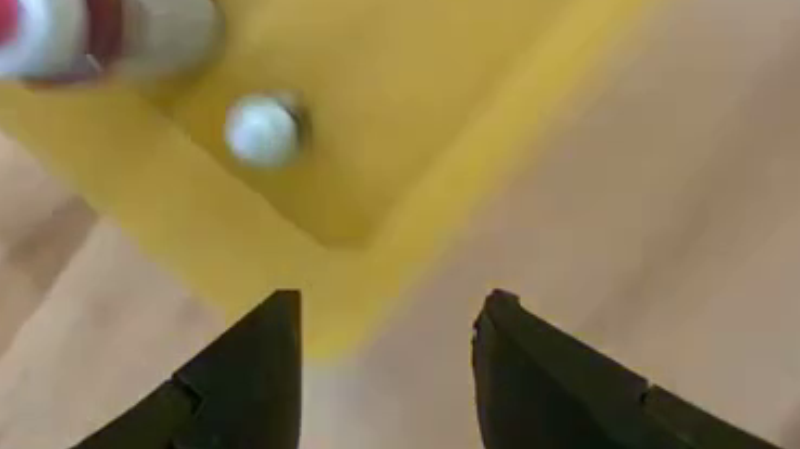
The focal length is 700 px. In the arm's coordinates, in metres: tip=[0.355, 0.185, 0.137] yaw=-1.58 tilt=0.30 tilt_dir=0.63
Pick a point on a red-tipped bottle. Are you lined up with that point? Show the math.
Red-tipped bottle: pixel (37, 11)
Going straight down, the gripper lands at: (438, 222)
Error right in the picture ≈ -0.079 m
Error up in the picture ≈ 0.056 m
Picture right, in the arm's axes = (cos(yaw), sin(yaw)) = (cos(-1.58), sin(-1.58)) = (-0.009, -1.000)
Picture up, in the arm's axes = (-sin(yaw), cos(yaw)) = (1.000, -0.009)
Move = error right × picture right + error up × picture up = -0.079 × (-0.009, -1.000) + 0.056 × (1.000, -0.009) = (0.057, 0.078) m
New position = tip + move = (0.355, 0.185) + (0.057, 0.078) = (0.412, 0.263) m
Distance to move = √(0.057² + 0.078²) = 0.097 m
Lined up (within 0.02 m)? 0.097 ≥ 0.02, so no
